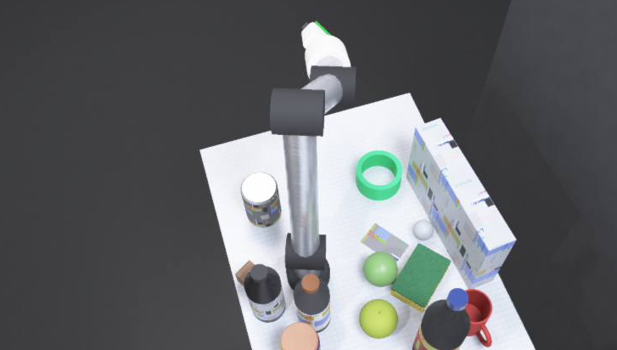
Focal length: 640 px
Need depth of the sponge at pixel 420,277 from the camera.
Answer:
1.24 meters
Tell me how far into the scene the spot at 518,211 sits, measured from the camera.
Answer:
1.61 meters
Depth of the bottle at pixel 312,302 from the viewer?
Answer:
1.11 meters
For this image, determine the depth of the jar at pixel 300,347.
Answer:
1.11 meters
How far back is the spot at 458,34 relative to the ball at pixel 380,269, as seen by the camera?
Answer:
1.57 meters
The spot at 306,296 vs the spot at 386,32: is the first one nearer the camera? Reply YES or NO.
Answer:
YES
